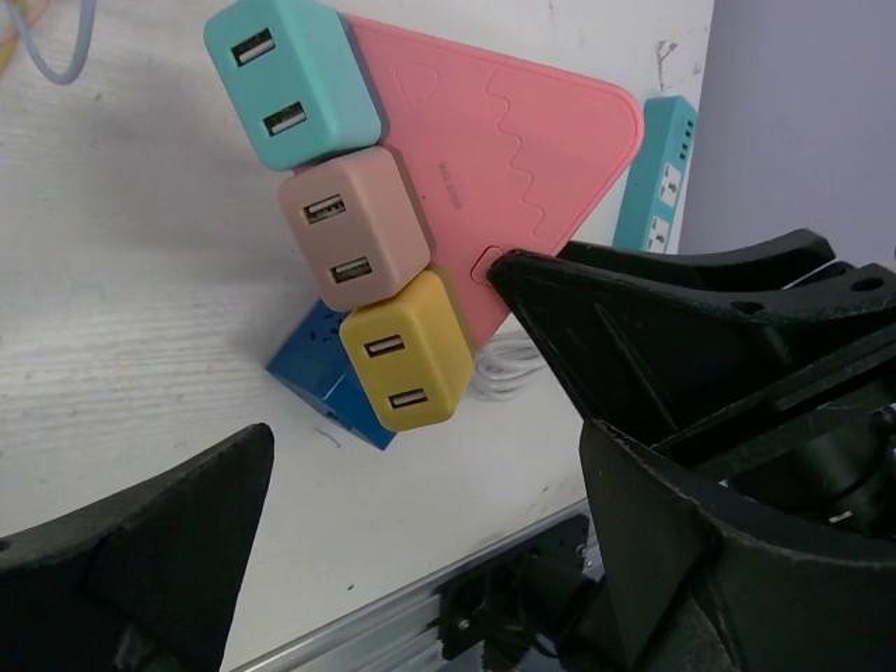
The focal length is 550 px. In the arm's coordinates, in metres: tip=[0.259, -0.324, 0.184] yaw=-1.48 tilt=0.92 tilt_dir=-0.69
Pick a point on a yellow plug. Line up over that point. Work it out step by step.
Yellow plug: at (406, 350)
Going straight down, the gripper lands at: (371, 405)
Offset right in the picture ≈ 0.006 m
Offset up in the picture ≈ 0.019 m
Picture right, in the arm's axes = (cos(yaw), sin(yaw)) = (cos(-1.48), sin(-1.48)) = (0.091, -0.996)
Picture up, in the arm's axes = (-sin(yaw), cos(yaw)) = (0.996, 0.091)
Move = offset right × picture right + offset up × picture up = 0.006 × (0.091, -0.996) + 0.019 × (0.996, 0.091) = (0.019, -0.004) m
Target = tip + move = (0.259, -0.324) + (0.019, -0.004) = (0.278, -0.328) m
Length of the move = √(0.019² + (-0.004)²) = 0.019 m
Lined up to begin with (within 0.02 m)? 0.019 < 0.02, so yes
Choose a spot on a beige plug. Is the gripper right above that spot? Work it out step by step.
Beige plug: at (353, 227)
Going straight down, the gripper lands at: (371, 405)
Offset right in the picture ≈ -0.006 m
Offset up in the picture ≈ 0.053 m
Picture right, in the arm's axes = (cos(yaw), sin(yaw)) = (cos(-1.48), sin(-1.48)) = (0.091, -0.996)
Picture up, in the arm's axes = (-sin(yaw), cos(yaw)) = (0.996, 0.091)
Move = offset right × picture right + offset up × picture up = -0.006 × (0.091, -0.996) + 0.053 × (0.996, 0.091) = (0.052, 0.011) m
Target = tip + move = (0.259, -0.324) + (0.052, 0.011) = (0.311, -0.313) m
Length of the move = √(0.052² + 0.011²) = 0.053 m
Lined up (within 0.02 m)? 0.053 ≥ 0.02, so no
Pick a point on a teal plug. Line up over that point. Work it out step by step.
Teal plug: at (293, 77)
Going straight down, the gripper lands at: (371, 405)
Offset right in the picture ≈ -0.018 m
Offset up in the picture ≈ 0.090 m
Picture right, in the arm's axes = (cos(yaw), sin(yaw)) = (cos(-1.48), sin(-1.48)) = (0.091, -0.996)
Picture up, in the arm's axes = (-sin(yaw), cos(yaw)) = (0.996, 0.091)
Move = offset right × picture right + offset up × picture up = -0.018 × (0.091, -0.996) + 0.090 × (0.996, 0.091) = (0.088, 0.026) m
Target = tip + move = (0.259, -0.324) + (0.088, 0.026) = (0.347, -0.298) m
Length of the move = √(0.088² + 0.026²) = 0.092 m
Lined up to begin with (within 0.02 m)? 0.092 ≥ 0.02, so no
